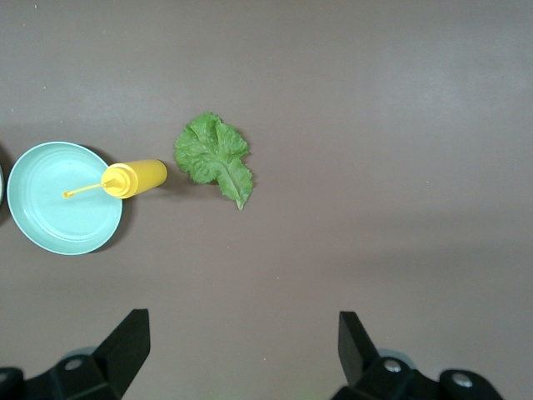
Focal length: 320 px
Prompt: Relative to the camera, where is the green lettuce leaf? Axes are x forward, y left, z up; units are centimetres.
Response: [54.7, 9.6, 9.1]

